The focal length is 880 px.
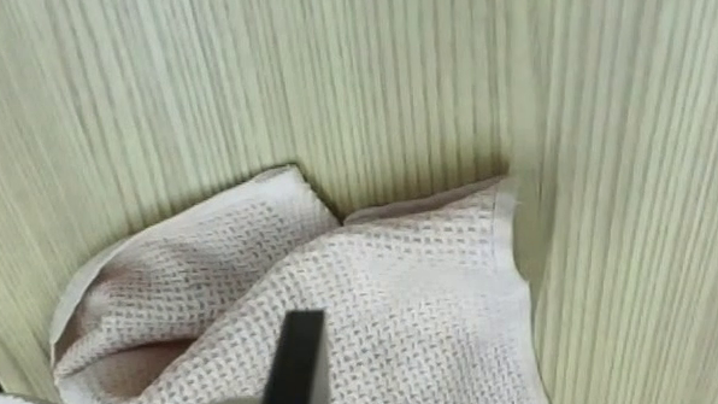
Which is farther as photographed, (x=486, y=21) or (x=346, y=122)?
(x=346, y=122)

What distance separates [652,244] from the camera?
1.123 feet

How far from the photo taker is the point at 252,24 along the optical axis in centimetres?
31.1

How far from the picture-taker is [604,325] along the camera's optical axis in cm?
37.2

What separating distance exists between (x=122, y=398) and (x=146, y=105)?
4.69 inches

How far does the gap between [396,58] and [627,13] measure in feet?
0.257

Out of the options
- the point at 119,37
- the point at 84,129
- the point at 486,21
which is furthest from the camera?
the point at 84,129

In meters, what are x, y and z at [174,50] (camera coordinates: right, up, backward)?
(-0.066, 0.054, -0.322)

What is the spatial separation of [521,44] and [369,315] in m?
0.128

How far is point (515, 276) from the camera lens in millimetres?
341

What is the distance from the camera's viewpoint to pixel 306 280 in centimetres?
34.4

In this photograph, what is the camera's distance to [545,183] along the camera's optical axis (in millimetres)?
334

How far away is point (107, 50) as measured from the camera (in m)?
0.326

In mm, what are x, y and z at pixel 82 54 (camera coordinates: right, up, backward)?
(-100, 53, -329)

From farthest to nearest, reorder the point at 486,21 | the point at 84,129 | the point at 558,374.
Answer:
the point at 558,374 → the point at 84,129 → the point at 486,21

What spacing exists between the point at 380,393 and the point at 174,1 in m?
0.185

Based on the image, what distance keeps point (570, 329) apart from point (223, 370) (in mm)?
149

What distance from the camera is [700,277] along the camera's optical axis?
0.348 meters

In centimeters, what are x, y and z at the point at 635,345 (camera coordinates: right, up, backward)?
(12.1, -6.3, -37.7)

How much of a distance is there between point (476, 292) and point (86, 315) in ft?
0.554

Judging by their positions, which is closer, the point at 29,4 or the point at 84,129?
the point at 29,4

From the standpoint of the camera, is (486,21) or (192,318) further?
(192,318)

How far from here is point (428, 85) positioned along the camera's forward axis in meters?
0.315
